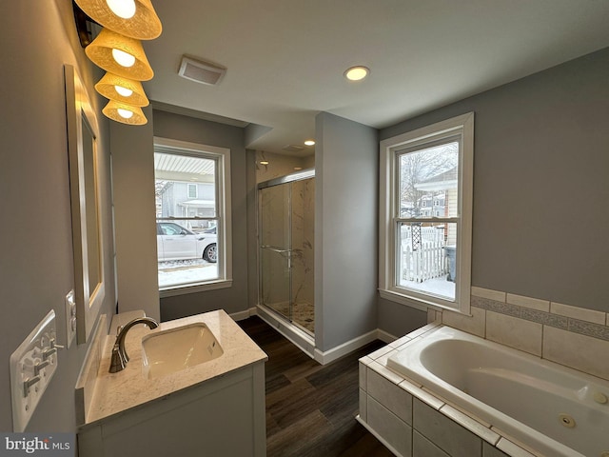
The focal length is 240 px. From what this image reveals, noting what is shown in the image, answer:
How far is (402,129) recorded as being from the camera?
2.50 m

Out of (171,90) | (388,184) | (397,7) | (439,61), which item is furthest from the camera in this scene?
(388,184)

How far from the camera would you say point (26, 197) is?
472 millimetres

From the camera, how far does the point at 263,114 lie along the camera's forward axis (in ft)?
7.70

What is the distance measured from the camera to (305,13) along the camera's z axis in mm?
1193

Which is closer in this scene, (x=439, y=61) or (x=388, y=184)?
(x=439, y=61)

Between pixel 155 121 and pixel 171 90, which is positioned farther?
pixel 155 121

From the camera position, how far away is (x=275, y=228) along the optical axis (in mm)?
3348

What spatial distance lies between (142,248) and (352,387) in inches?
83.5

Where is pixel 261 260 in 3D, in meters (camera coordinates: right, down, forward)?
(-0.63, 0.47, 3.52)

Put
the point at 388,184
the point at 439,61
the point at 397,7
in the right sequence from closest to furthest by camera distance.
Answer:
the point at 397,7 < the point at 439,61 < the point at 388,184

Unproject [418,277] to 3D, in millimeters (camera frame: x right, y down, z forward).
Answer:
(1202, 518, 2543)

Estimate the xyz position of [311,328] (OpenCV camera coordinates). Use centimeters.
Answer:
(8, 118, 282)

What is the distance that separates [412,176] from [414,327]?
156 cm

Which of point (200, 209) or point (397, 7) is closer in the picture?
point (397, 7)

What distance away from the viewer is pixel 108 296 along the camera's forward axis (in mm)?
1465

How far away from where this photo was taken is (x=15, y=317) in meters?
0.41

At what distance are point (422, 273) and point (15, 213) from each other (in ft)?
9.07

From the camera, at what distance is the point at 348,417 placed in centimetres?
175

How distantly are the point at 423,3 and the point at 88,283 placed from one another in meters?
1.85

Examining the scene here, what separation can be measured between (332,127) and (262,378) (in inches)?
82.8

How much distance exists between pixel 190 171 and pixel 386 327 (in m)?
2.98

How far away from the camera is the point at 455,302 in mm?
2188
